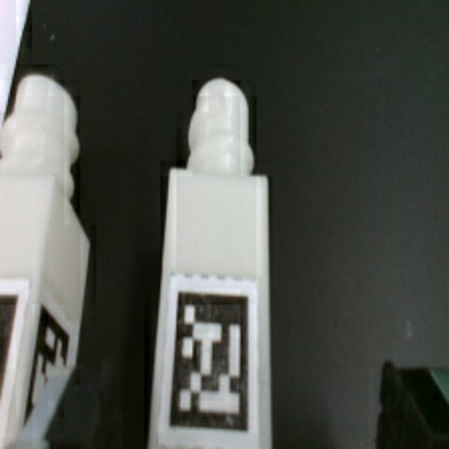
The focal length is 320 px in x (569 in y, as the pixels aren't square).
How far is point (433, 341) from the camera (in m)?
0.12
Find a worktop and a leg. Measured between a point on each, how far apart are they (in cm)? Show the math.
Worktop: at (341, 181), depth: about 13.2 cm
Leg: at (217, 261), depth: about 8.8 cm
Gap in the image plane: about 5.3 cm
Depth gap = 13.2 - 8.8 = 4.4 cm
Total distance = sqrt(gap in the image plane^2 + depth gap^2) = sqrt(5.3^2 + 4.4^2) = 6.9 cm
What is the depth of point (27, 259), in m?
0.09
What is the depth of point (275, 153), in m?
0.14
